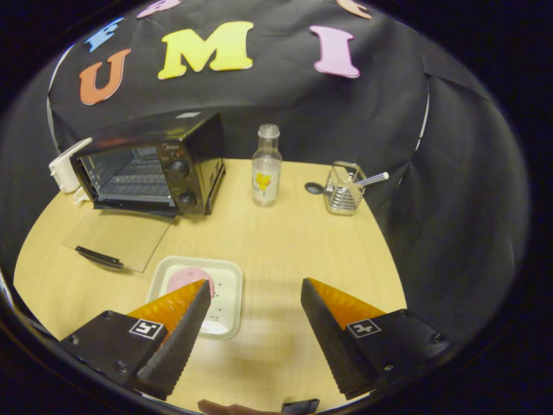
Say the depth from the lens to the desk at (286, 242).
38.5 cm.
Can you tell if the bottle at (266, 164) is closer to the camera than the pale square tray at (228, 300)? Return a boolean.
False
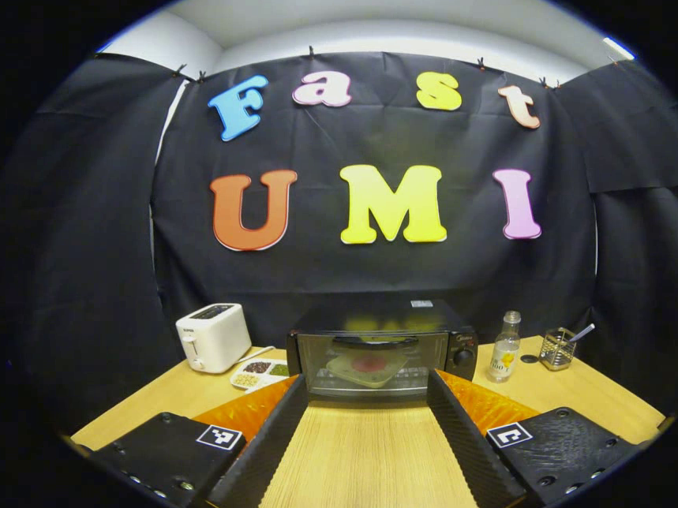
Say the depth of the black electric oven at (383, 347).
37.8 cm.
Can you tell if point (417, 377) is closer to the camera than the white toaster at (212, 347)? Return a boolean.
True
